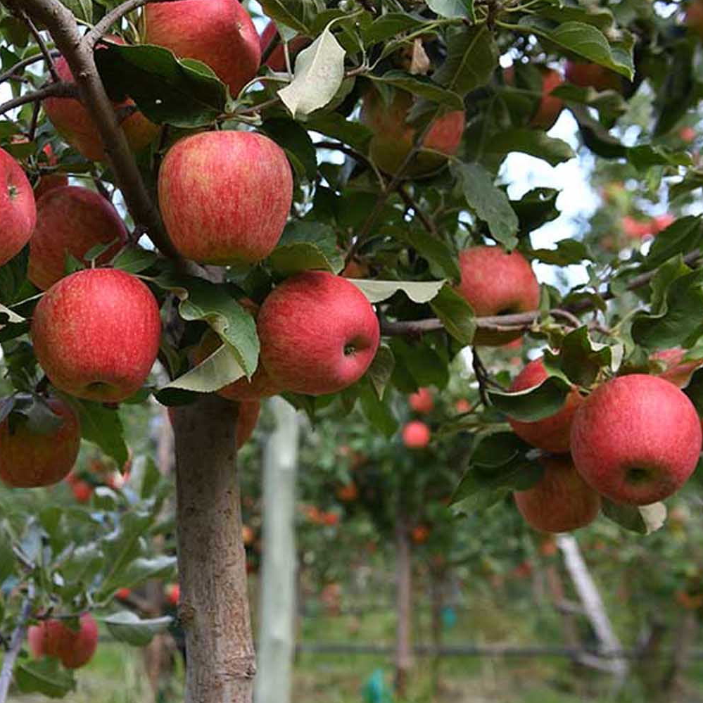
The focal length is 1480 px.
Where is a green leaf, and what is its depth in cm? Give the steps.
Pixel: (162, 84)
Edge pixels: (96, 58), (223, 108)
Span in the image = sqrt((223 - 96)^2 + (108 - 58)^2) = 136 px
Real span: about 8.0 cm
Distance from the camera = focal length * real span / span in the image = 1480 * 8.0 / 136 = 87.1 cm
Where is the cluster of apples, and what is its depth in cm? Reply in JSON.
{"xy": [616, 444], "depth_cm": 97.3}
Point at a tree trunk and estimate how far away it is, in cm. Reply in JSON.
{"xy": [212, 604], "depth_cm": 106.2}
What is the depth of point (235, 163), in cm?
86.1
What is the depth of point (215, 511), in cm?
106.7
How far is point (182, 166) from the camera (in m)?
0.873
